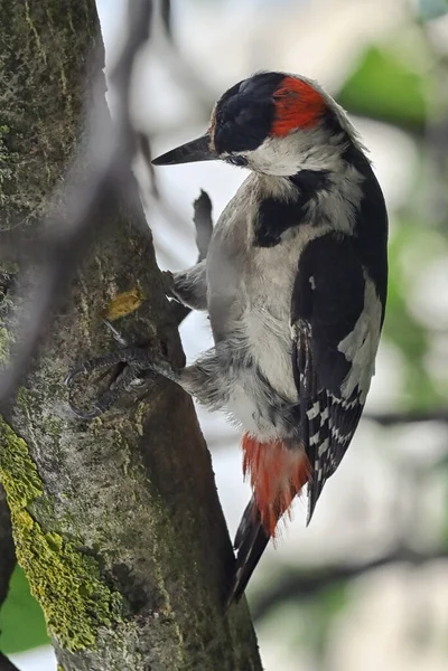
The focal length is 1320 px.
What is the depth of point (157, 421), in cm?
44.9
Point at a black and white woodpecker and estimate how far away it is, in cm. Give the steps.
Position in the image: (287, 292)
Edge pixels: (238, 596), (291, 77)
Size in the image = sqrt((291 - 238)^2 + (596 - 77)^2) = 522 px
Real size: about 20.5 cm
Depth = focal length * real size / size in the image = 1320 * 20.5 / 522 = 51.8 cm
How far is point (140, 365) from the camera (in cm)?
43.2
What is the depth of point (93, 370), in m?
0.427
